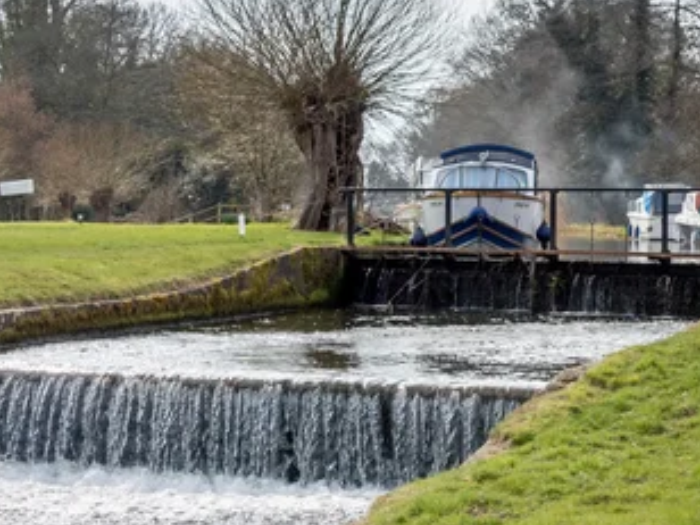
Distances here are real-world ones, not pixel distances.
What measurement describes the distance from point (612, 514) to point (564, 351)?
951 cm

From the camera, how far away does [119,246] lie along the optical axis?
23.6m

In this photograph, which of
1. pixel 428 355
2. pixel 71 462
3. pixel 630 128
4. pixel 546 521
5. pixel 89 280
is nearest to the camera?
pixel 546 521

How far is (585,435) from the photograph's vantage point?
28.0 feet

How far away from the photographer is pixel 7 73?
181 feet

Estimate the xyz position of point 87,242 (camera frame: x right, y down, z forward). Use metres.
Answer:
(-4.82, -0.39, 24.86)

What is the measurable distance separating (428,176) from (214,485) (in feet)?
65.6

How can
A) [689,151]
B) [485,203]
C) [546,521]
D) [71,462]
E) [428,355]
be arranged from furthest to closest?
[689,151] > [485,203] > [428,355] > [71,462] > [546,521]

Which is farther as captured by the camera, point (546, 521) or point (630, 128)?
point (630, 128)

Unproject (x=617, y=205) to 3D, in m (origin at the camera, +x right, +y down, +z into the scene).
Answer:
(11.66, -2.47, 56.85)

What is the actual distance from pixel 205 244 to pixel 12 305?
24.6 feet

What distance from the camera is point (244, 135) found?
3602 cm

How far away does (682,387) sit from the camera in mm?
9590

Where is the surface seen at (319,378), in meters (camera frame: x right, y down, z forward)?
(-0.28, 1.09, 12.56)

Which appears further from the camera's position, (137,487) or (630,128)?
(630,128)

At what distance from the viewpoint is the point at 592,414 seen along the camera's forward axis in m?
9.08

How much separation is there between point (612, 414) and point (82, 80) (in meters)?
49.2

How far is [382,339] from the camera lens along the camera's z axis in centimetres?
1787

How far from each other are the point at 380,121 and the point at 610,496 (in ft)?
93.0

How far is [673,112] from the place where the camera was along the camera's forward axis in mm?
51538

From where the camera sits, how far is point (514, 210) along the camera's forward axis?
2648cm

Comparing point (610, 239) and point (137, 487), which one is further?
point (610, 239)

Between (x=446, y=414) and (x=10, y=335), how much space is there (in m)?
7.27
